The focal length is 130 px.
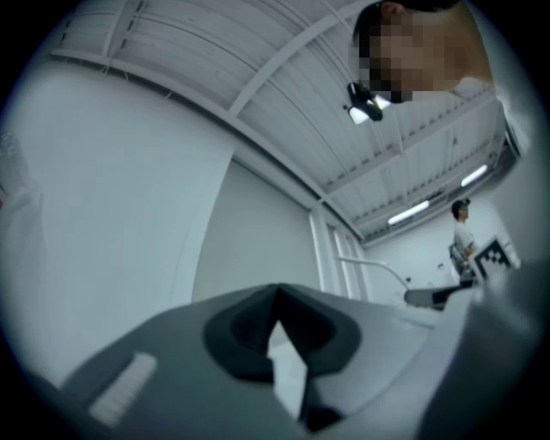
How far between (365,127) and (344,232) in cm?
222.6

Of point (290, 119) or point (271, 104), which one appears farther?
point (290, 119)

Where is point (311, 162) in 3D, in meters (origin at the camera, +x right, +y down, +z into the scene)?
(0.541, -0.849, 1.790)

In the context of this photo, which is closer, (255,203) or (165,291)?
(165,291)

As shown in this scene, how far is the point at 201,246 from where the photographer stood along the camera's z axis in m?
0.614

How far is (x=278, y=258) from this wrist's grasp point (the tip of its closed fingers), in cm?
112.0

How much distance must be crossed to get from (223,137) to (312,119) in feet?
3.400

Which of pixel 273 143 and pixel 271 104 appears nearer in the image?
pixel 271 104

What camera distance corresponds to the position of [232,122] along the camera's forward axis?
1.119 m

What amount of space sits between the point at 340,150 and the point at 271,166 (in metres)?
1.031

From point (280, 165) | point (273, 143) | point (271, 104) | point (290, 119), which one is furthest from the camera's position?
point (280, 165)

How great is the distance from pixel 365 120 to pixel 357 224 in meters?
2.552

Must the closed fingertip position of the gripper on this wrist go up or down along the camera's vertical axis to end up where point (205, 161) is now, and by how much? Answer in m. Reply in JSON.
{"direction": "up", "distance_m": 0.492}

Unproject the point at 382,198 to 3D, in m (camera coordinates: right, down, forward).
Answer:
(2.464, -0.482, 2.440)

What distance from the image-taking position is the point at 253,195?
134.2cm

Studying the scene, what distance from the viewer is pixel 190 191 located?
2.263ft

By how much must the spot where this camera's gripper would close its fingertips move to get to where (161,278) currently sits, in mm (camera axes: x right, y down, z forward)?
(-494, 195, 309)

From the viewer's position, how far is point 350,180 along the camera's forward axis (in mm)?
1859

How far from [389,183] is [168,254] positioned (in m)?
3.330

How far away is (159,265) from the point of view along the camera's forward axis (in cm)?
43.6

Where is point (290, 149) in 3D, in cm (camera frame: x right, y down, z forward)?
(21.3, -95.5, 160.6)

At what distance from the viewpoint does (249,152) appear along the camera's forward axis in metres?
1.346

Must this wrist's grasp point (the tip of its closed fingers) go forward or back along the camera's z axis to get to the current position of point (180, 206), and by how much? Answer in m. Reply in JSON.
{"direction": "forward", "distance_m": 0.501}

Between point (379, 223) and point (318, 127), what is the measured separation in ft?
11.704

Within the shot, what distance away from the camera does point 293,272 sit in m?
1.246

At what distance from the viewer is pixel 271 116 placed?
124.6 centimetres

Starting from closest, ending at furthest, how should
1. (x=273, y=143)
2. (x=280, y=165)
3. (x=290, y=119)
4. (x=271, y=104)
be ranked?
(x=271, y=104)
(x=290, y=119)
(x=273, y=143)
(x=280, y=165)
